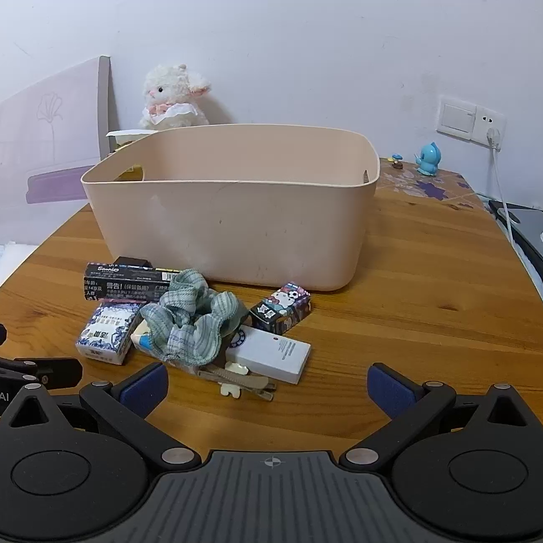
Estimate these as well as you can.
Operator: Taking the camera as the origin, where is the blue-and-white tissue pack? Express it as x, y, z in millimetres along x forward, y left, z up.
Robot: (241, 140, -32)
Operator: Using the camera axes x forward, y left, z up, what are the x, y, z coordinates of the blue figurine in millimetres?
Robot: (535, -319, 274)
Operator: position of the beige hair clip wrt camera, x forward, y left, z up, units millimetres?
Robot: (223, 24, -65)
